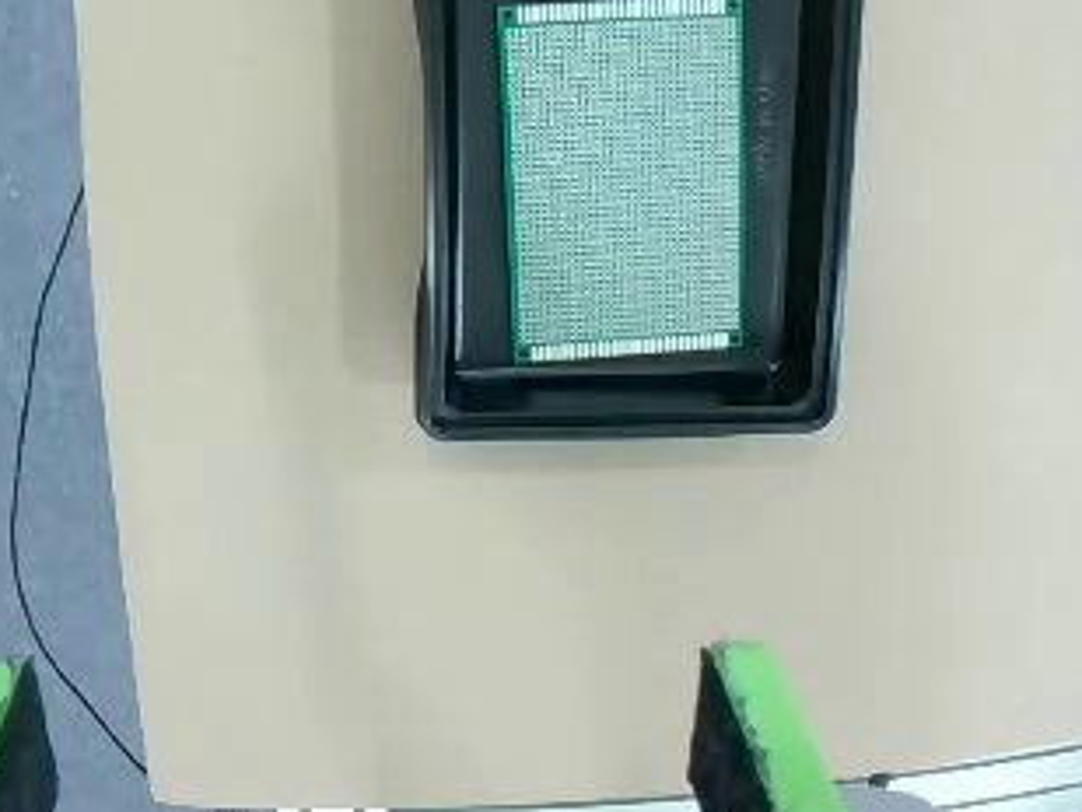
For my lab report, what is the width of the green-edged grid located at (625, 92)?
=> Looks like 80mm.
